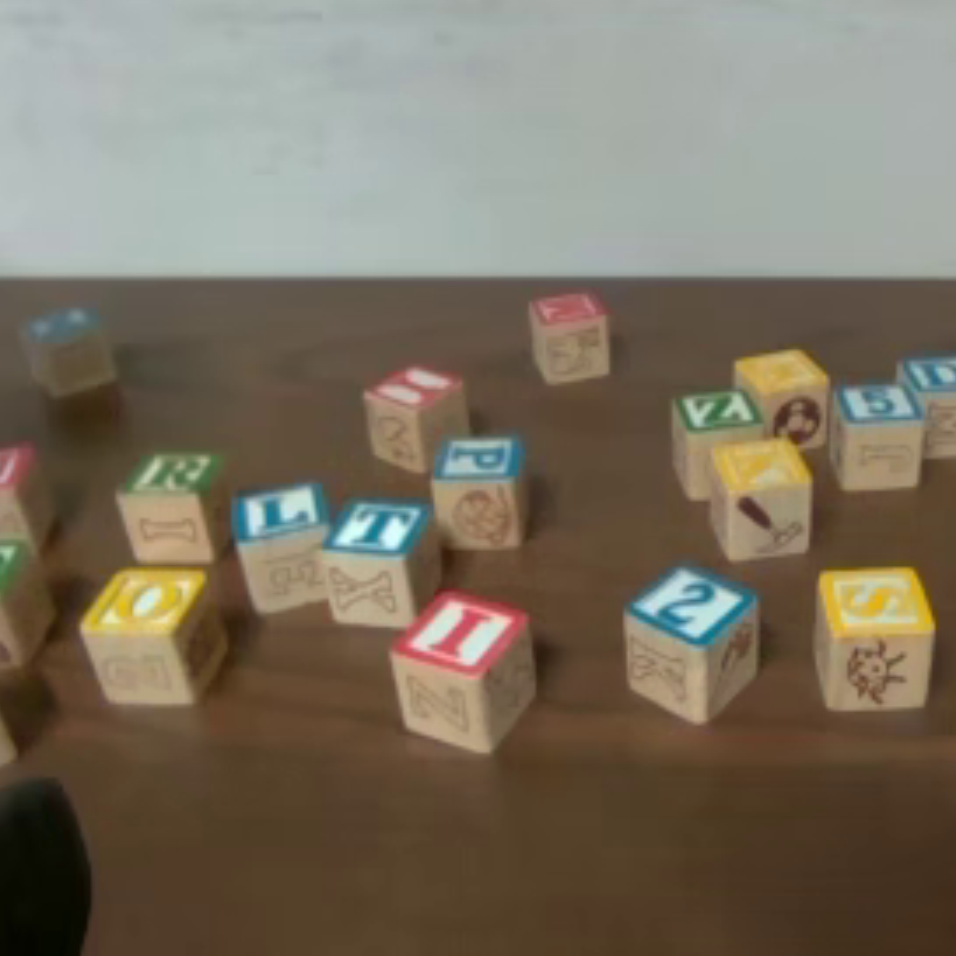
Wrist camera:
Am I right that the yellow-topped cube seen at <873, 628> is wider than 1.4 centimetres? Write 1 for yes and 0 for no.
1

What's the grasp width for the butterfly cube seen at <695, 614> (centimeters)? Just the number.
4.2

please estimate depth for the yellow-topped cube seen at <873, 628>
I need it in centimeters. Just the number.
32.1

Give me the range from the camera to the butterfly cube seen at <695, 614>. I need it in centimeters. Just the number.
32.8

